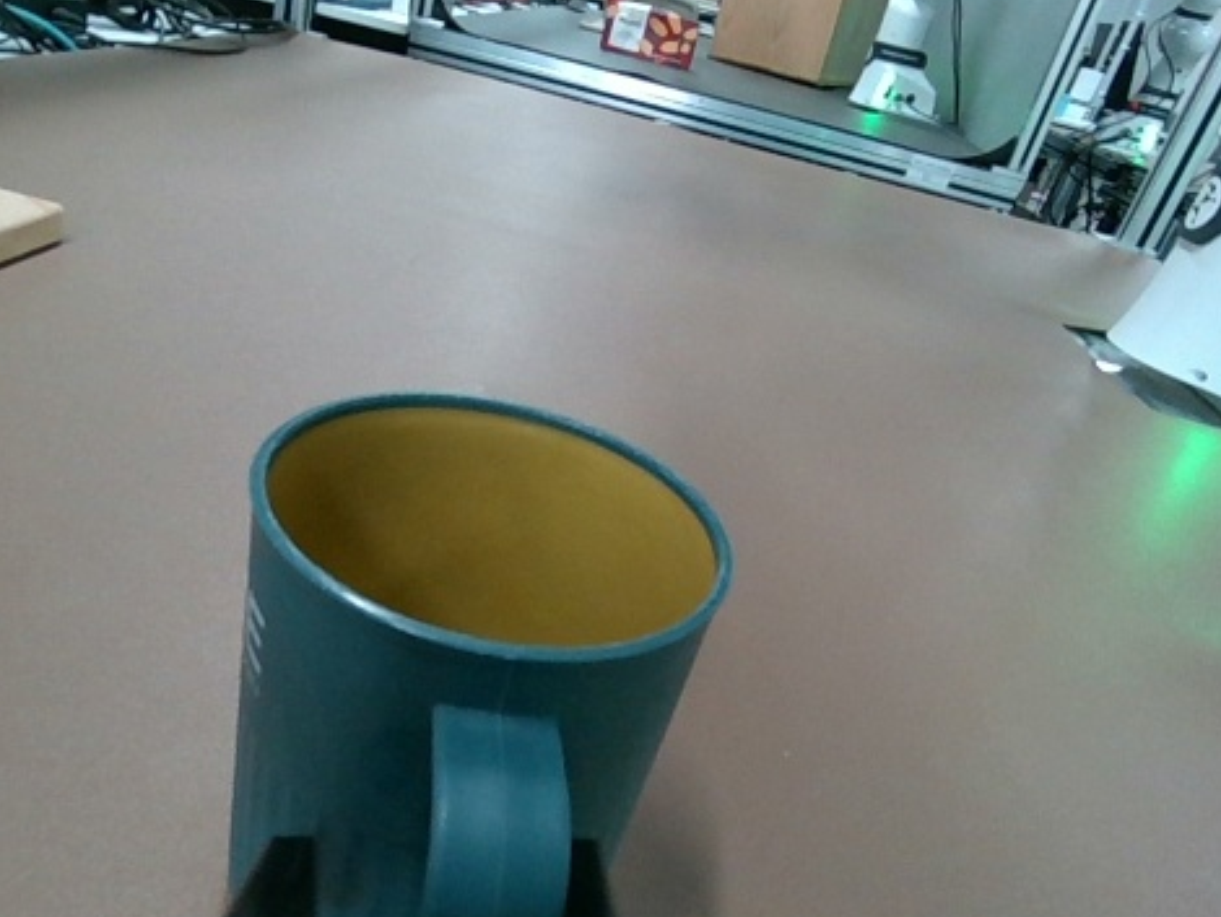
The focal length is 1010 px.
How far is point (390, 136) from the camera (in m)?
0.907
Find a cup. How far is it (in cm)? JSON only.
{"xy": [484, 588], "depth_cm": 21.2}
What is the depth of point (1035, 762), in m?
0.296
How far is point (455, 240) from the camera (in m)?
0.655
